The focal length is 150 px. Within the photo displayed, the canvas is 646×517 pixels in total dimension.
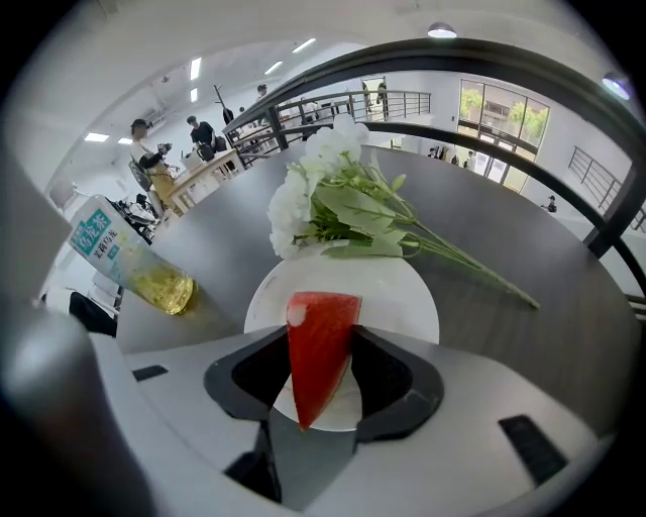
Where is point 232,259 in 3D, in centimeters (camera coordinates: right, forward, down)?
(-12.7, 19.6, 0.6)

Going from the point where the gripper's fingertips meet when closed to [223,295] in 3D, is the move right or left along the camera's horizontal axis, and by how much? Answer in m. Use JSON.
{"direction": "left", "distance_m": 0.112}

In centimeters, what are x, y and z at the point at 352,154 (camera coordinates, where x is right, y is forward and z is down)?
(2.7, 12.1, -8.9)

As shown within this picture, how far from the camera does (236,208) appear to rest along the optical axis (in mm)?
292

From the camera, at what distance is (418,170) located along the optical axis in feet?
0.75

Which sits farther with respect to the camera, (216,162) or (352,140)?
(216,162)

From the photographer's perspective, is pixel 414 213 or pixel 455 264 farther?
pixel 414 213

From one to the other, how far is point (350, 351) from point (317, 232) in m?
0.10

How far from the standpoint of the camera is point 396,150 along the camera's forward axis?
29.8cm

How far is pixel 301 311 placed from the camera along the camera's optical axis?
7.4cm

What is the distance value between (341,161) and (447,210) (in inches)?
5.79

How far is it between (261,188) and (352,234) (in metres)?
0.28

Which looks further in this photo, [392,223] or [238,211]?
[238,211]

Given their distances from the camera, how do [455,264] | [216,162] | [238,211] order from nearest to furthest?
[455,264] < [238,211] < [216,162]

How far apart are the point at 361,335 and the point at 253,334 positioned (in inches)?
2.30

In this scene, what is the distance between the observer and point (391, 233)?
0.12 meters

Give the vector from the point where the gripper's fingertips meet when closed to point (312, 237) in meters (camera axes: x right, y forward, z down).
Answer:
(-0.003, 0.037, -0.069)

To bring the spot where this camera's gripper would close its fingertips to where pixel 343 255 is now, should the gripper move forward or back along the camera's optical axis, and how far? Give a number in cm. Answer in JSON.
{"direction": "forward", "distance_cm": 2.6}

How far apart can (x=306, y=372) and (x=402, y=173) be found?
0.30 m

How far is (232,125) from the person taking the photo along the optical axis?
1.15m

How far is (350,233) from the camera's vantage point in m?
0.13

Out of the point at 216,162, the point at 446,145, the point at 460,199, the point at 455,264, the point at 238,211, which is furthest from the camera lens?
the point at 446,145

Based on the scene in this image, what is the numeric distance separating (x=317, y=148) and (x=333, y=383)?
7.29 inches

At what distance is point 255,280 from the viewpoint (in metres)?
0.16

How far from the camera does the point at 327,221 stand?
13.3 centimetres

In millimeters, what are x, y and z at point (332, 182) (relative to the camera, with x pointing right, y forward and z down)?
(8, 122, -61)

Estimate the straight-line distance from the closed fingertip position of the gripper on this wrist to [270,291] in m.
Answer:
0.05
